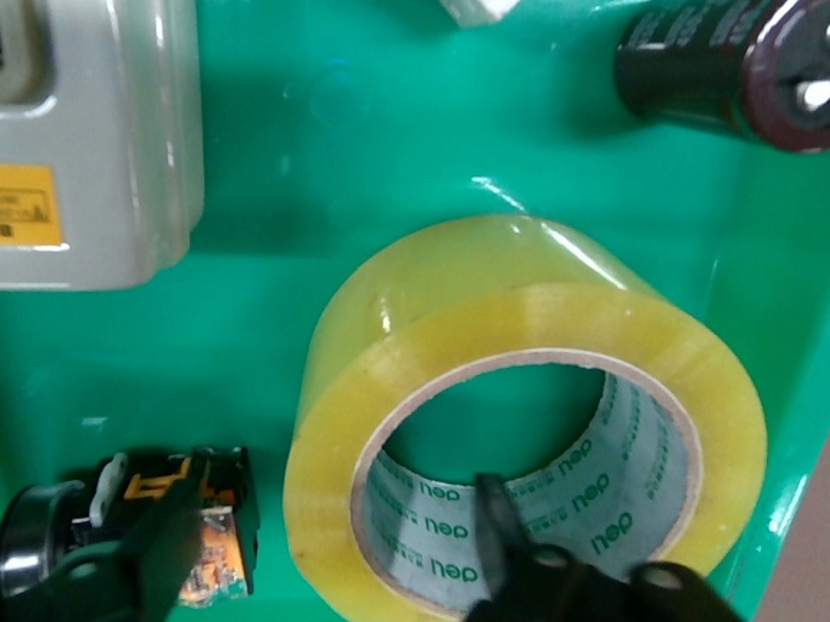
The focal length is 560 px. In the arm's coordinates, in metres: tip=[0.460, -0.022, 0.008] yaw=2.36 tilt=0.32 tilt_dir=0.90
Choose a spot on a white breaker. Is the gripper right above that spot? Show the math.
White breaker: pixel (59, 170)
Spot straight below the gripper: (340, 493)
Error right in the image: about -0.041 m
Error up in the image: about 0.103 m
Image right, in the arm's axes = (cos(yaw), sin(yaw)) = (cos(2.36), sin(2.36)) = (-0.710, 0.704)
Image up, in the arm's axes = (-sin(yaw), cos(yaw)) = (-0.704, -0.710)
Move = error right * image right + error up * image up = -0.041 * (-0.710, 0.704) + 0.103 * (-0.704, -0.710) = (-0.043, -0.102) m
New position = tip + move = (0.460, -0.022) + (-0.043, -0.102) = (0.417, -0.124) m
Length of the move = sqrt((-0.043)^2 + (-0.102)^2) = 0.111 m
Lined up (within 0.02 m)? 0.111 >= 0.02, so no
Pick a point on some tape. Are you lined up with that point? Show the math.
Tape: pixel (471, 298)
Spot straight below the gripper: (340, 493)
Error right in the image: about 0.029 m
Error up in the image: about 0.076 m
Image right, in the arm's axes = (cos(yaw), sin(yaw)) = (cos(2.36), sin(2.36)) = (-0.710, 0.704)
Image up, in the arm's axes = (-sin(yaw), cos(yaw)) = (-0.704, -0.710)
Move = error right * image right + error up * image up = 0.029 * (-0.710, 0.704) + 0.076 * (-0.704, -0.710) = (-0.074, -0.034) m
New position = tip + move = (0.460, -0.022) + (-0.074, -0.034) = (0.386, -0.056) m
Length of the move = sqrt((-0.074)^2 + (-0.034)^2) = 0.081 m
Lined up (within 0.02 m)? 0.081 >= 0.02, so no
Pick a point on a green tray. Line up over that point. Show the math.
Green tray: pixel (365, 122)
Spot straight below the gripper: (340, 493)
Error right in the image: about 0.010 m
Error up in the image: about 0.103 m
Image right, in the arm's axes = (cos(yaw), sin(yaw)) = (cos(2.36), sin(2.36)) = (-0.710, 0.704)
Image up, in the arm's axes = (-sin(yaw), cos(yaw)) = (-0.704, -0.710)
Move = error right * image right + error up * image up = 0.010 * (-0.710, 0.704) + 0.103 * (-0.704, -0.710) = (-0.080, -0.066) m
New position = tip + move = (0.460, -0.022) + (-0.080, -0.066) = (0.380, -0.088) m
Length of the move = sqrt((-0.080)^2 + (-0.066)^2) = 0.104 m
Lined up before the move (within 0.02 m)? 0.104 >= 0.02, so no
